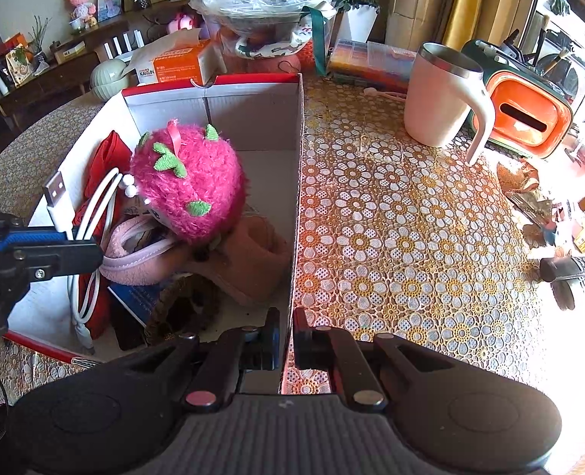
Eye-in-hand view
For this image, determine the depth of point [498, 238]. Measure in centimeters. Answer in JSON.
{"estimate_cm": 27.3}

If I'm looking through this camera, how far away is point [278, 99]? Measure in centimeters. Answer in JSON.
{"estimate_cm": 26.6}

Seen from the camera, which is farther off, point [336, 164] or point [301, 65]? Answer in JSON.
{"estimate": "point [301, 65]"}

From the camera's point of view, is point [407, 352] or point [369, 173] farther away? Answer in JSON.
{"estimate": "point [369, 173]"}

